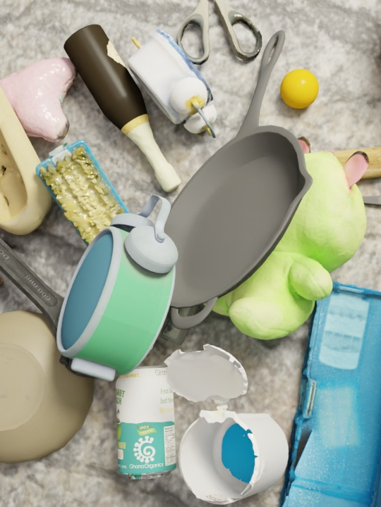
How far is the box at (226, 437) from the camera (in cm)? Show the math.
Opposite edges: (208, 344), (230, 503)
True span ≈ 14.2 cm
Span in the image = √((230 − 208)² + (503 − 344)²) = 161 px
Focal length ≈ 650 px
Distance from the camera = focal length × true span / span in the image = 650 × 14.2 / 161 = 57.3 cm
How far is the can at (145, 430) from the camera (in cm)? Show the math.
Opposite edges: (144, 366), (147, 478)
True span ≈ 10.7 cm
Span in the image = √((147 − 144)² + (478 − 366)²) = 112 px
Distance from the camera = focal length × true span / span in the image = 650 × 10.7 / 112 = 62.1 cm
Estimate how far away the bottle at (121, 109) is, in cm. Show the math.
Opposite edges: (77, 31), (175, 190)
True span ≈ 19.4 cm
Span in the image = √((175 − 77)² + (190 − 31)²) = 187 px
Distance from the camera = focal length × true span / span in the image = 650 × 19.4 / 187 = 67.4 cm
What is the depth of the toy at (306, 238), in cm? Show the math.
Opposite edges: (361, 152), (251, 337)
True span ≈ 20.4 cm
Span in the image = √((361 − 251)² + (337 − 152)²) = 215 px
Distance from the camera = focal length × true span / span in the image = 650 × 20.4 / 215 = 61.7 cm
